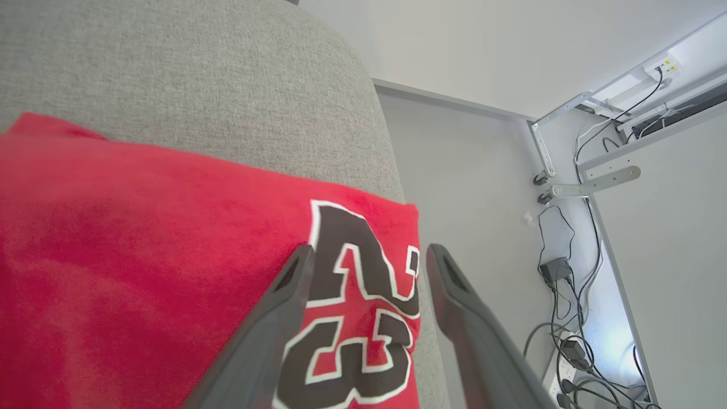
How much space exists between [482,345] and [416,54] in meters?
0.653

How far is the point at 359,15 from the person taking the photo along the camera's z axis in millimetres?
493

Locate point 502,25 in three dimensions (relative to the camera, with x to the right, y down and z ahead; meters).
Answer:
(0.293, -0.377, 0.581)

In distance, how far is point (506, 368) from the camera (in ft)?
0.202

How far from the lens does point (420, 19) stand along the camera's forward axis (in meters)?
0.529

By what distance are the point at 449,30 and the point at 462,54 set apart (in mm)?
87

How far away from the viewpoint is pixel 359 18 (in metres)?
0.499

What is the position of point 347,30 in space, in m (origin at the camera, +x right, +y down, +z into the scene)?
(-0.028, -0.321, 0.515)

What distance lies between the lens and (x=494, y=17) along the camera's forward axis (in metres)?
0.560

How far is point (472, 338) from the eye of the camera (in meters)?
0.071

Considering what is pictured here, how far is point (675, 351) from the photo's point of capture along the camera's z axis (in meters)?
0.672

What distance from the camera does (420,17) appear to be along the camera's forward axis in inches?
20.68

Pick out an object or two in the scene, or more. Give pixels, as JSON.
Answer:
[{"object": "floor", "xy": [471, 187]}, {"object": "power adapter", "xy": [555, 270]}, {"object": "garment", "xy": [141, 272]}]
